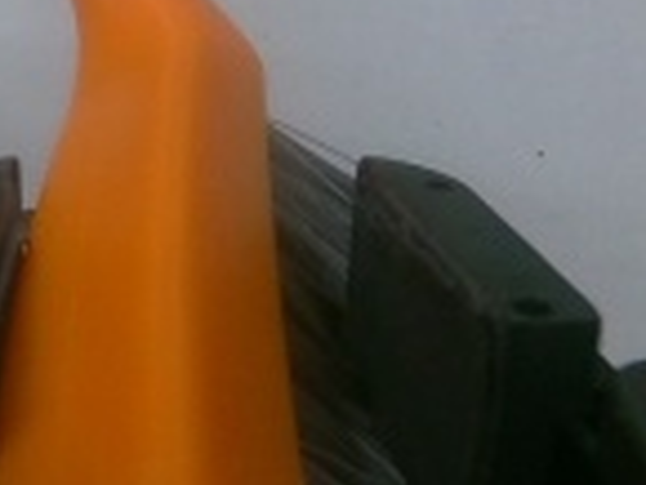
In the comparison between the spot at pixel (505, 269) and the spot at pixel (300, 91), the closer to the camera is the spot at pixel (505, 269).
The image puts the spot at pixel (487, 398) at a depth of 7.7 centimeters.
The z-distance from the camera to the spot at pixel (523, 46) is 20.8 centimeters.
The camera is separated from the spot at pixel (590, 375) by 7.7 centimeters.
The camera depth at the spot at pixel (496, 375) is 7.6 centimeters.
